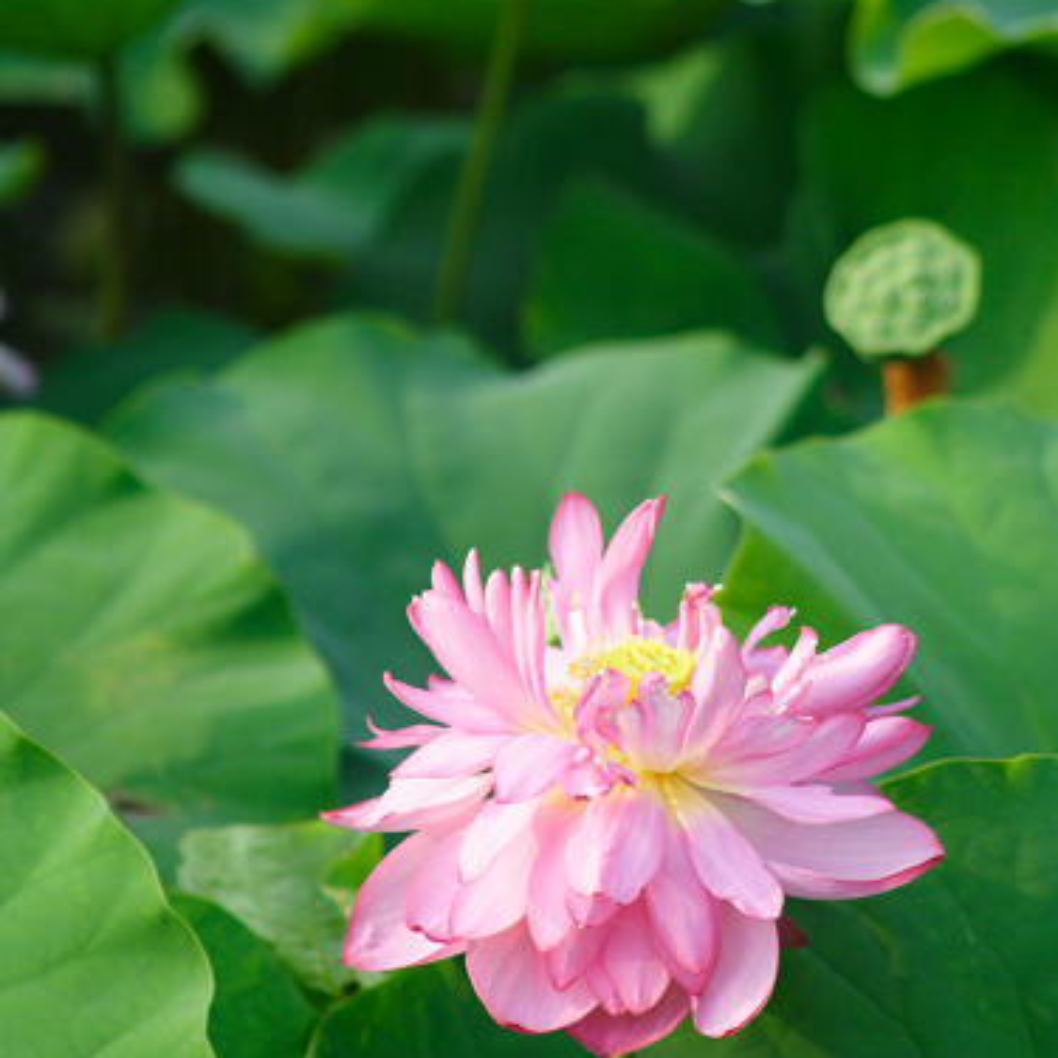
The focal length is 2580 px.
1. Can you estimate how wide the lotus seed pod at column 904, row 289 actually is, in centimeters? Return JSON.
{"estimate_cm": 6.0}
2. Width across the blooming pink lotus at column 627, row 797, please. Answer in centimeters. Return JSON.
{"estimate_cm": 16.4}
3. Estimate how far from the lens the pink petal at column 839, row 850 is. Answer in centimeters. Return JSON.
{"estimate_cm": 71.3}
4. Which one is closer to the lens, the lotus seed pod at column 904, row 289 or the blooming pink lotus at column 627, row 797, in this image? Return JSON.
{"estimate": "blooming pink lotus"}
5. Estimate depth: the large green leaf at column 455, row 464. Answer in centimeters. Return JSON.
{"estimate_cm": 105.9}
